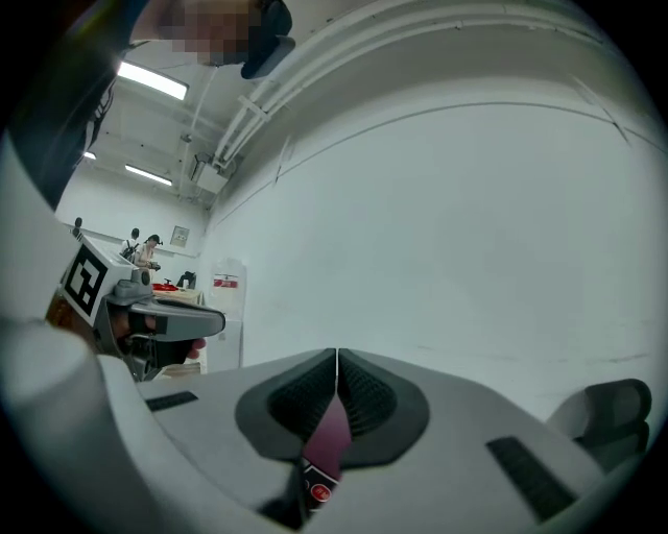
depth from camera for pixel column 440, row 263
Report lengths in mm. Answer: 445 mm
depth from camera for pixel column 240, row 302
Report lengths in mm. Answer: 1152 mm
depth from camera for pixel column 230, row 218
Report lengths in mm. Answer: 2010 mm
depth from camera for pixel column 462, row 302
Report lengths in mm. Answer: 384 mm
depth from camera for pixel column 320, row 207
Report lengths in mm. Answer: 840 mm
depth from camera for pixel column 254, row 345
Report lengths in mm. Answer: 973 mm
